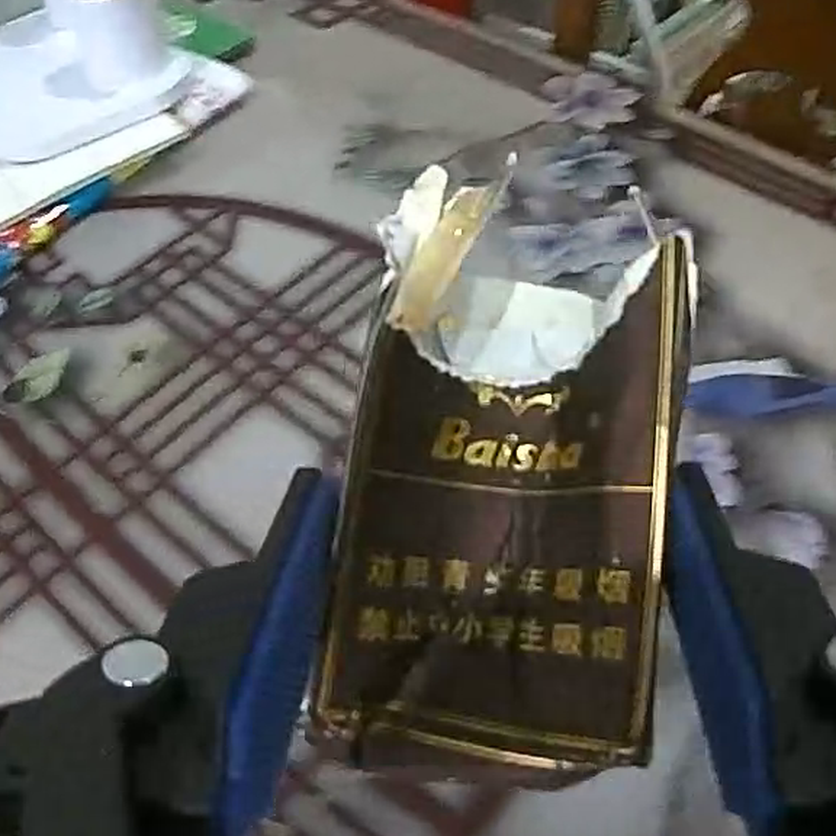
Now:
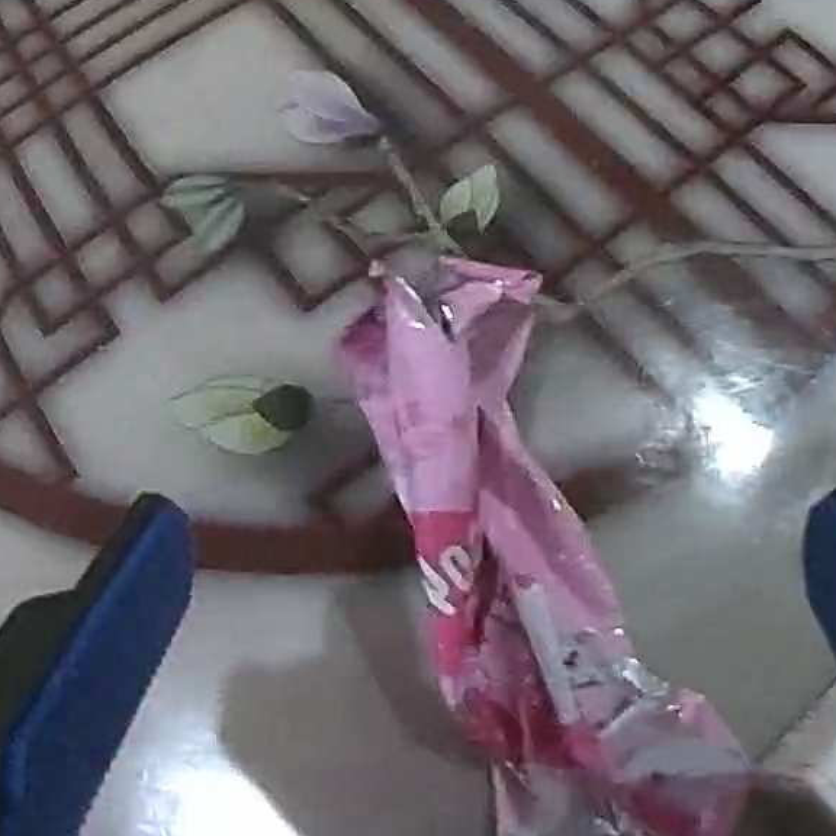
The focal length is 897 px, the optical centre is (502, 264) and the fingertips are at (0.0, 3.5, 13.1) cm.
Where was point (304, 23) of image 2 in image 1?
[74, 615]
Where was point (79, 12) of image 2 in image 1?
out of view
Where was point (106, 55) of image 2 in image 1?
out of view
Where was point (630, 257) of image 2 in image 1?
[328, 784]
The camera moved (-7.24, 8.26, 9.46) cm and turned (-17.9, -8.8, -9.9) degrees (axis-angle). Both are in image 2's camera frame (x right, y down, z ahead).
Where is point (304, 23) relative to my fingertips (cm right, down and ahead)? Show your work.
Match in image 1: (74, 615)
Lens distortion: too large to triangulate
Estimated depth ≈ 26.5 cm
Right of the camera ≈ -6.1 cm
Down from the camera ≈ -7.4 cm
From the fingertips = (right, down, depth) − fingertips = (-6.1, -7.4, 26.5) − (0.0, 3.5, 13.1) = (-6.1, -10.9, 13.4) cm
Between the fingers? no
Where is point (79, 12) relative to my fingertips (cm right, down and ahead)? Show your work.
Match in image 1: out of view, so can't triangulate
Estimated depth ≈ 26.6 cm
Right of the camera ≈ -14.1 cm
Down from the camera ≈ -8.4 cm
From the fingertips = (right, down, depth) − fingertips = (-14.1, -8.4, 26.6) − (0.0, 3.5, 13.1) = (-14.1, -11.9, 13.5) cm
Between the fingers? no
